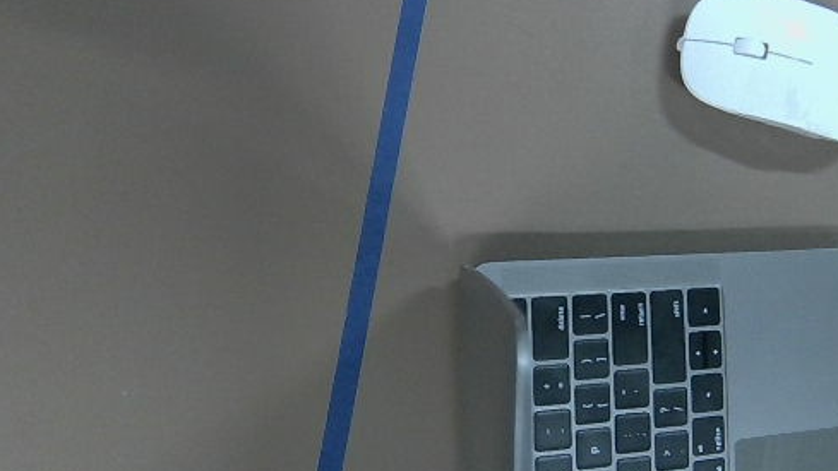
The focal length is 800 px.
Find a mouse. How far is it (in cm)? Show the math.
Position in the image: (775, 59)
Edges: (767, 121), (803, 0)
Size in pixels = sqrt((803 - 767)^2 + (121 - 0)^2) = 126 px
Real size ≈ 6.0 cm
Distance = focal length * real size / size in pixels = 800 * 6.0 / 126 = 38.1 cm
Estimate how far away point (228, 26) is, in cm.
31.1
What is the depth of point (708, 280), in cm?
33.9
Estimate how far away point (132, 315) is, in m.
0.299
